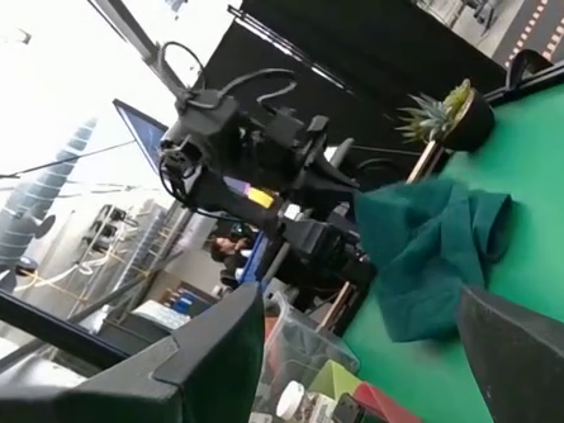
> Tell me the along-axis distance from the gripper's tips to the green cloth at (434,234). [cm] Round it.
39 centimetres
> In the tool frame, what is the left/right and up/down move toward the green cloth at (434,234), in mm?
right: 127 millimetres, down: 131 millimetres
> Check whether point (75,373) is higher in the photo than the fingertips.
no
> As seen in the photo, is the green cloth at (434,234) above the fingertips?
yes
